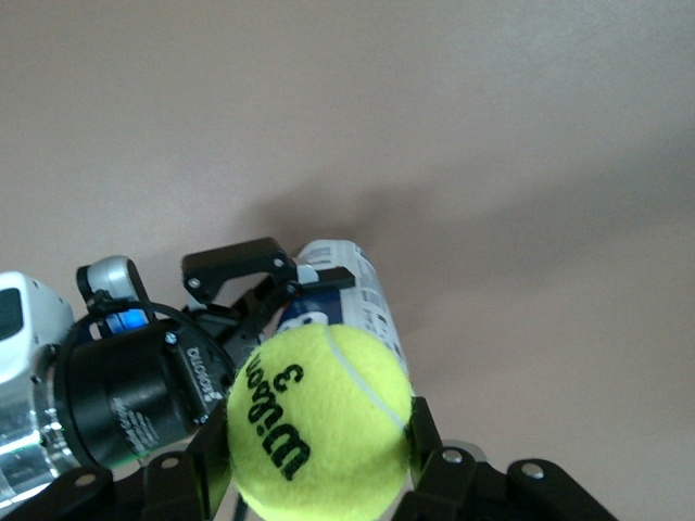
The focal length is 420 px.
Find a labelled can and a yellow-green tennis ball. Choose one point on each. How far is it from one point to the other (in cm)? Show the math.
Labelled can: at (358, 306), depth ≈ 23.4 cm
Yellow-green tennis ball: at (319, 402), depth ≈ 12.3 cm
Gap in the image plane ≈ 2.1 cm
Depth gap = 23.4 − 12.3 = 11.1 cm
Total distance = √(gap in the image plane² + depth gap²) = √(2.1² + 11.1²) = 11.3 cm
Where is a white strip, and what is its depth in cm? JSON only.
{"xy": [339, 355], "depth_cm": 13.4}
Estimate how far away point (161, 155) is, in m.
0.40
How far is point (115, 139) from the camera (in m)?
0.40
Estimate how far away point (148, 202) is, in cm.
41.6
